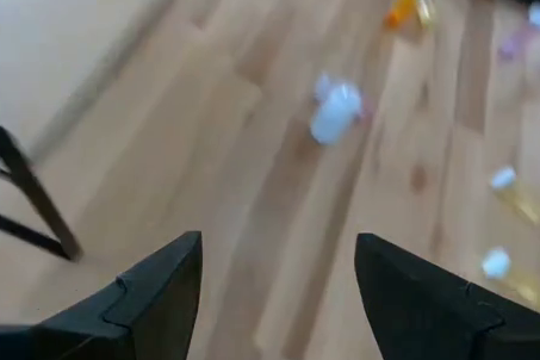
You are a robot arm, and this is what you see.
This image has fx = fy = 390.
How far away from the fingertips is the white bottle at (340, 109), in metres? approx 0.278 m
